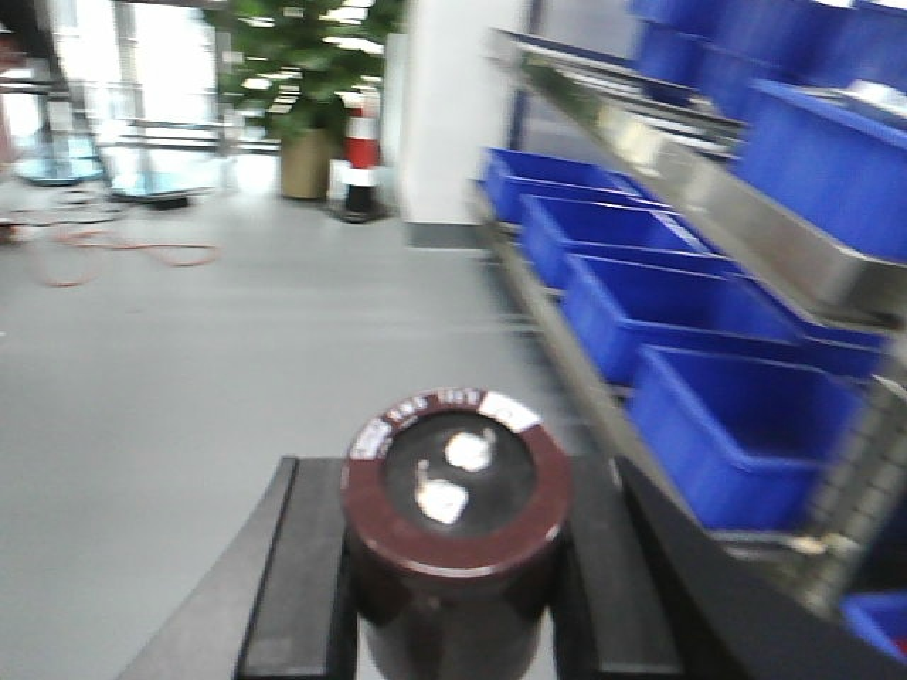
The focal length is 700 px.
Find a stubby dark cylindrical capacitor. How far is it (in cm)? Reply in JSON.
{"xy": [458, 475], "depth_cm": 10.6}
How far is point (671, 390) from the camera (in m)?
1.36
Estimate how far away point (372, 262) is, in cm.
284.6
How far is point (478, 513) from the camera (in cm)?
10.1
